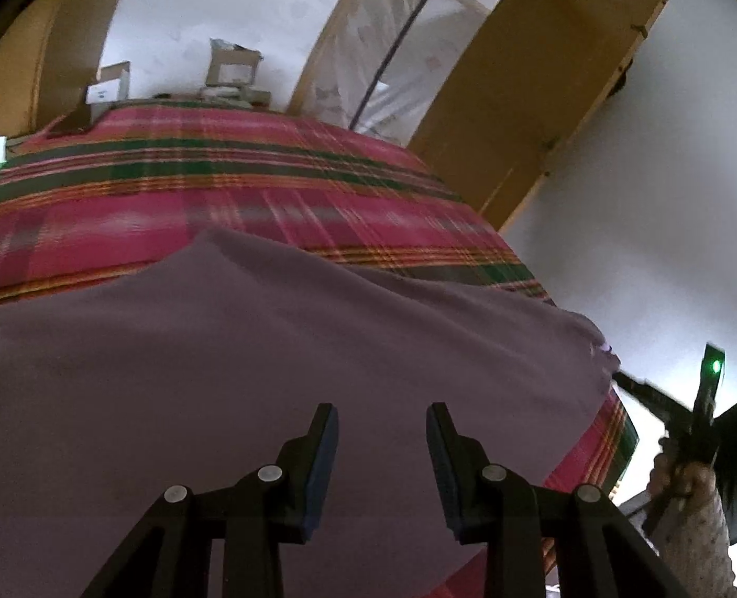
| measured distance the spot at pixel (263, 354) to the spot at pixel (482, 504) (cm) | 13 |
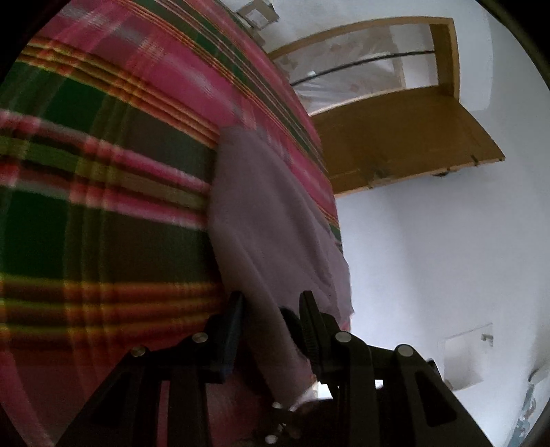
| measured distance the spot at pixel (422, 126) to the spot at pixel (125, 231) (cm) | 178 |
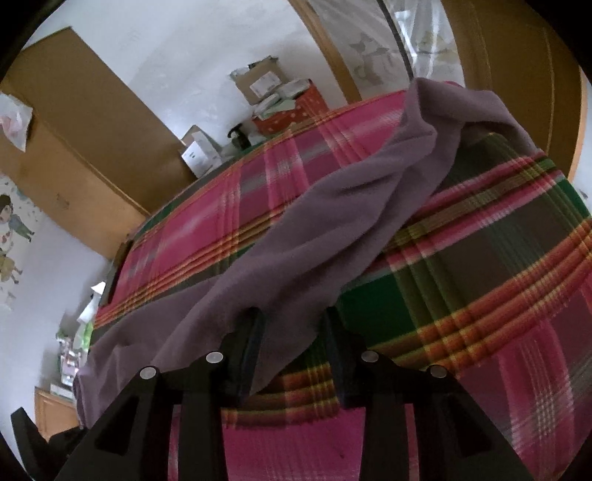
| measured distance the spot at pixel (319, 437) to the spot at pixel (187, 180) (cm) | 135 |
